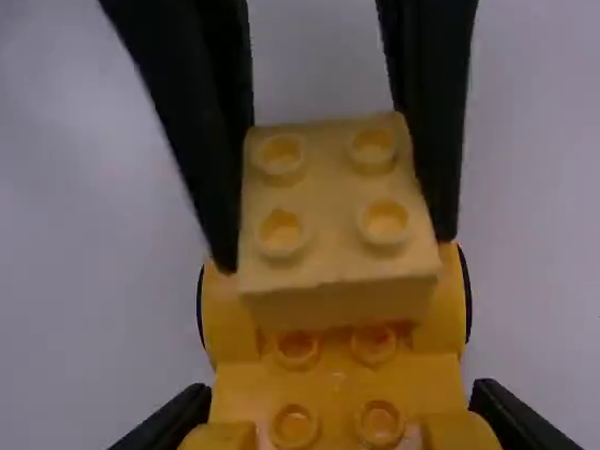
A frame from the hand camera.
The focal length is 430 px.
Q1. How wide does the hand have to open to take the pale yellow block near [339, 282]?
A1. 0.032 metres.

Q2. What's the camera's distance to the pale yellow block near [339, 282]?
A2. 0.068 metres.

